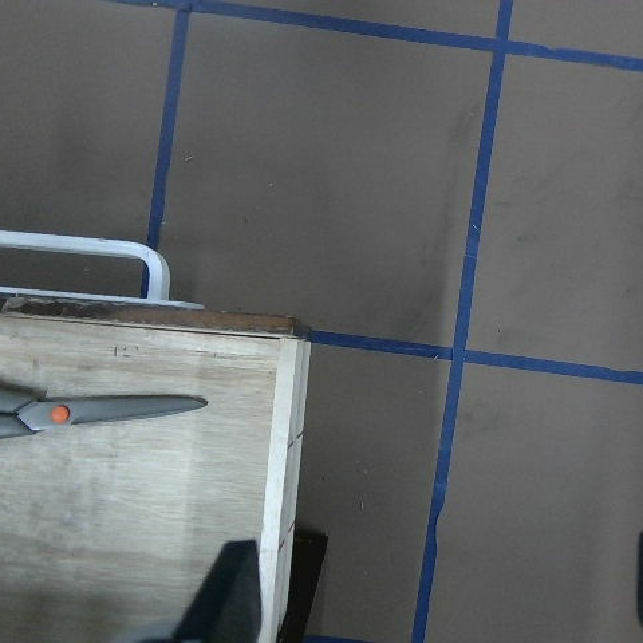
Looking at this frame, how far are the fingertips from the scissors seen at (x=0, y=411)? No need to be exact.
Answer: The scissors seen at (x=0, y=411) is 0.31 metres away.
